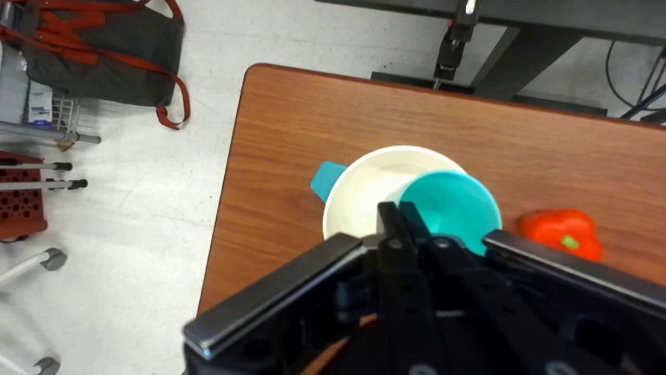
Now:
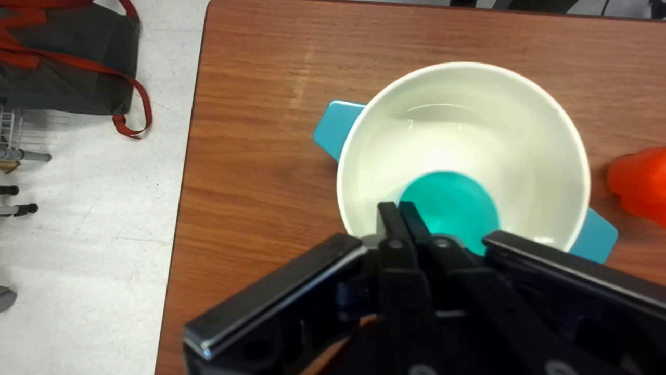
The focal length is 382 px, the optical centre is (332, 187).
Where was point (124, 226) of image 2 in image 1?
[160, 205]
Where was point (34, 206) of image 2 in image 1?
[84, 182]
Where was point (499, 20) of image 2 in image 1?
[456, 103]
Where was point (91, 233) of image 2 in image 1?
[132, 209]
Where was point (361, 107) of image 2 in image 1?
[344, 168]
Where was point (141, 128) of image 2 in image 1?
[180, 120]
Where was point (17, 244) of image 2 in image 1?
[69, 213]
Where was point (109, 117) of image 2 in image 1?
[153, 109]
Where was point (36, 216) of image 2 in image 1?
[86, 190]
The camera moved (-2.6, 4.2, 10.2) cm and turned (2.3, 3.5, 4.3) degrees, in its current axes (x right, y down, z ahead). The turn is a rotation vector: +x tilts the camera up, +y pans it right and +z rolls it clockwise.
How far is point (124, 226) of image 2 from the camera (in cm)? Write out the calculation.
In image 1: (160, 205)
Lens distortion: small
With the camera's turn undone = (160, 205) rotated by (-2.3, -3.5, -4.3) degrees = (133, 235)
Shift in x = 133 - 124 = 9 px, too small to triangulate
Estimated depth ~ 106.7 cm
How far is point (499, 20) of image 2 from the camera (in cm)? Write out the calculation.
In image 1: (456, 103)
Lens distortion: small
With the camera's turn undone = (456, 103) rotated by (-2.3, -3.5, -4.3) degrees = (424, 112)
Shift in y = 112 - 20 = 92 px
Pixels from centre = 112 - 187 = -75 px
Depth = (focal length * move down - pixels from centre * move ahead) / shift = (382 * 4.2 - (-75) * 10.2) / 92 = (1604.4 - (-765)) / 92 = 2369.4 / 92 = 25.8 cm
